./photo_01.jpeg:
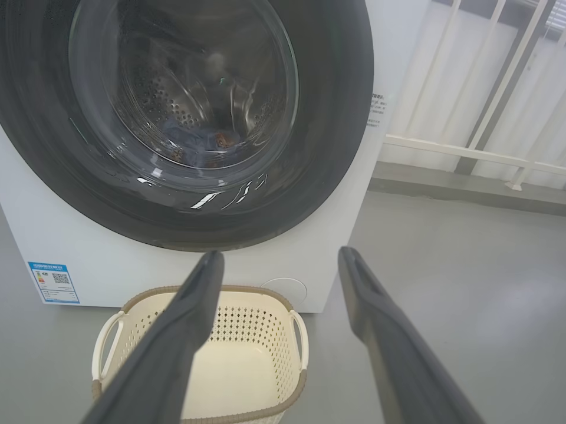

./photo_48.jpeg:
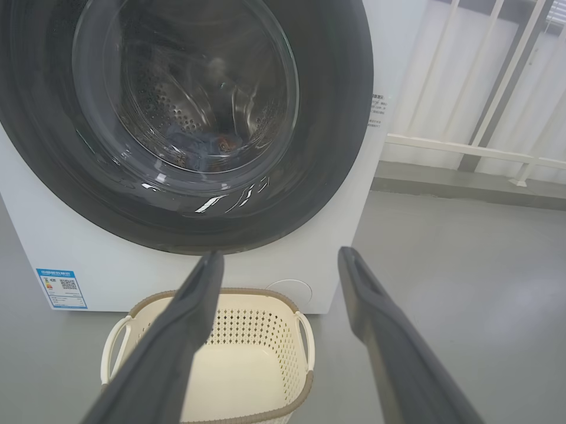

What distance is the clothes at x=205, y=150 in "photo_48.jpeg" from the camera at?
It's roughly 458 millimeters from the lens.

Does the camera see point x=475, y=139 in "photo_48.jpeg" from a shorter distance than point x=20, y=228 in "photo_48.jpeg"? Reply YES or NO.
NO

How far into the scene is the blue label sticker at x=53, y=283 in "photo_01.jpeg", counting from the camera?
I'd say 522 millimeters.

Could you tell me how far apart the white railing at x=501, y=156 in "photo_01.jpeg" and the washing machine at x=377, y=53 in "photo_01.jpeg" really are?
~1439 millimeters

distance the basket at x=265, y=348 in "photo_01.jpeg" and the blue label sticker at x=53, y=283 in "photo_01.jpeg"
Close to 411 millimeters.

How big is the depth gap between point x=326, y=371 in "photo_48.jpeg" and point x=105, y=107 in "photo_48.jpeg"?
148 millimeters behind.

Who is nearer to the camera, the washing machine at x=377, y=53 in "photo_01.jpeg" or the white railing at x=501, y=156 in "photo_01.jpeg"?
I'd say the washing machine.

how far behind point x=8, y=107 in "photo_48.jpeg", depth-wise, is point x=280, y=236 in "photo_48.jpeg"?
Just about 151 millimeters.

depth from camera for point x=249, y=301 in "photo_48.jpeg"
534 millimeters, roughly.

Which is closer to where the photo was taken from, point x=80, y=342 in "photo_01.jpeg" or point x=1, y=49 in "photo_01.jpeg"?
Point x=1, y=49 in "photo_01.jpeg" is in front.

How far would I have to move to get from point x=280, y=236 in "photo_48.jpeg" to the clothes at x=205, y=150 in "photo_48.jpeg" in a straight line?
Roughly 182 millimeters in a straight line.

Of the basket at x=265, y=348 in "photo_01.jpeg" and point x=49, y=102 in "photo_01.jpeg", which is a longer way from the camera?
The basket at x=265, y=348 in "photo_01.jpeg" is more distant.

